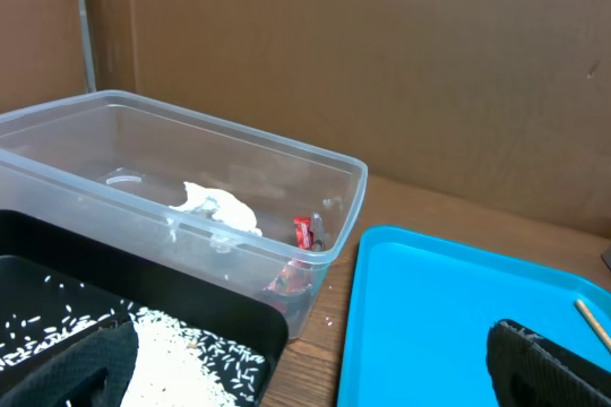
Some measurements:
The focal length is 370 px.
is the black tray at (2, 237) left of the jaws
Write 1 for yes and 0 for no.

1

fingertips to the black tray, forward component along the gripper's pointing direction only?

approximately 18.6 centimetres

